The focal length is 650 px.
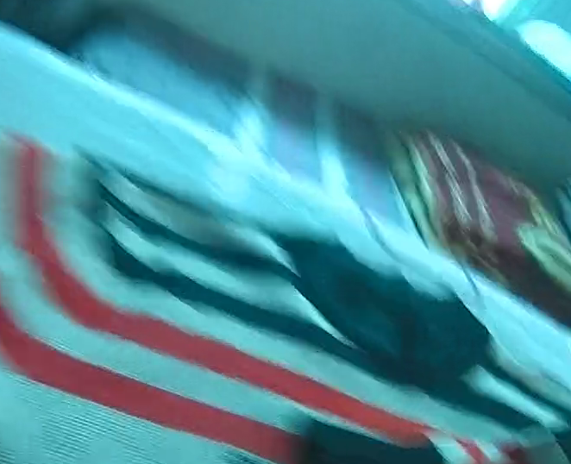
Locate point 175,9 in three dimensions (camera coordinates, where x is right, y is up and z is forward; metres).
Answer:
(-0.316, 0.655, 1.786)

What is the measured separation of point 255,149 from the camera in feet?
4.315

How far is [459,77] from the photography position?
193.3 cm

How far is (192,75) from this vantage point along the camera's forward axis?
1.494 m

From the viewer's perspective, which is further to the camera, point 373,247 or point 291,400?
point 373,247

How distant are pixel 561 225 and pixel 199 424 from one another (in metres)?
1.813

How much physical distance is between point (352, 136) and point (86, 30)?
2.632ft

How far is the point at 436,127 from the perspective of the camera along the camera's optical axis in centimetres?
199.2

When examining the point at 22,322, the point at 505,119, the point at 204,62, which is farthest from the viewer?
the point at 505,119

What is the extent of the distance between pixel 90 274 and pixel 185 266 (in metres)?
0.051

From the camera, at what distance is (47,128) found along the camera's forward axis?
0.314 metres

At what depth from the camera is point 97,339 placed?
227mm

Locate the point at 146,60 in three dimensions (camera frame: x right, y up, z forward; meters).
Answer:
(-0.311, 0.396, 1.414)

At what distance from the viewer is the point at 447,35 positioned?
1.872 m

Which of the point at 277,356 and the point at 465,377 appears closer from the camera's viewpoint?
the point at 277,356

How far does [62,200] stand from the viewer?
0.281m

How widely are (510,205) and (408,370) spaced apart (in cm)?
132.5

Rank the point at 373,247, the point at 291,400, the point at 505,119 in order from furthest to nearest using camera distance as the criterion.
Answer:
the point at 505,119, the point at 373,247, the point at 291,400

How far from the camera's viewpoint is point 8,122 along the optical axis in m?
0.296

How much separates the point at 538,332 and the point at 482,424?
178mm

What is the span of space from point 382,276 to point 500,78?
1.752m

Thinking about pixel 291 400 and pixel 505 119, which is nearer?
pixel 291 400

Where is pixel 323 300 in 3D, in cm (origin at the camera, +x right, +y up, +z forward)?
(1.9, -3.5, 32.6)
